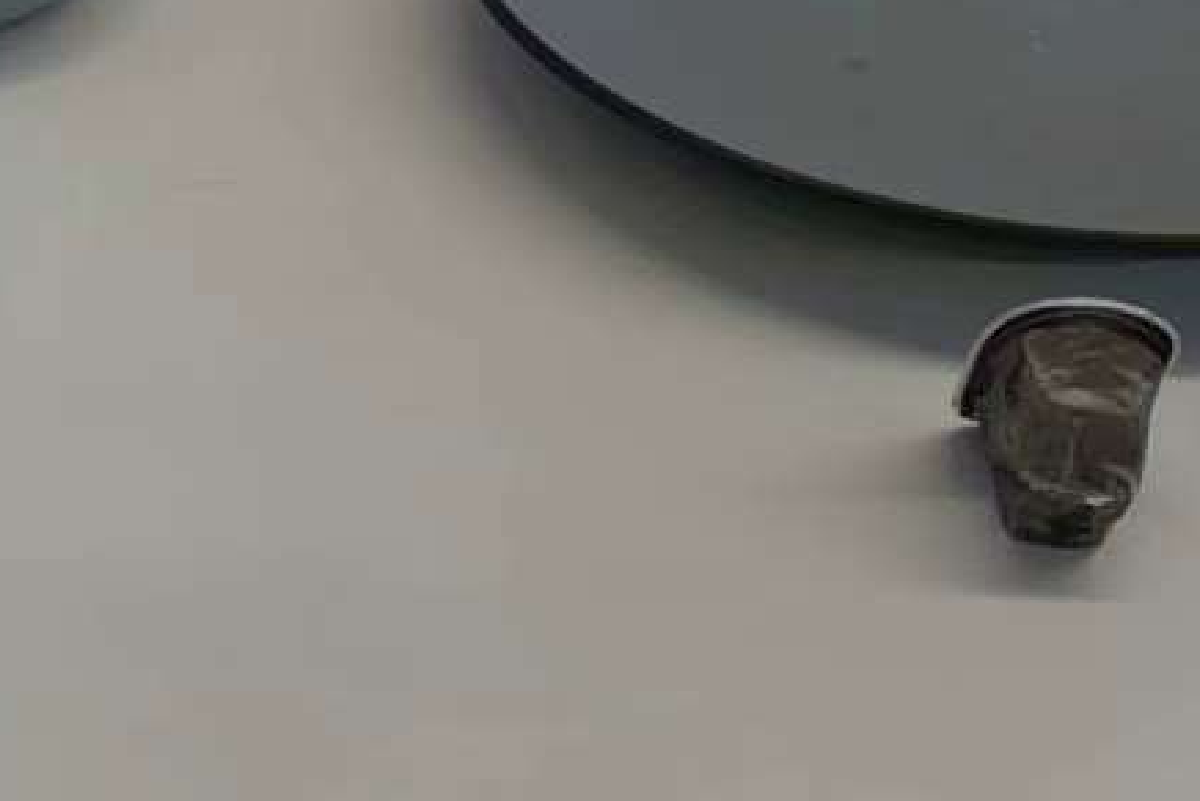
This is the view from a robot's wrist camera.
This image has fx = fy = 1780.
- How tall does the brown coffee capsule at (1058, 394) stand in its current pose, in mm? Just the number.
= 29
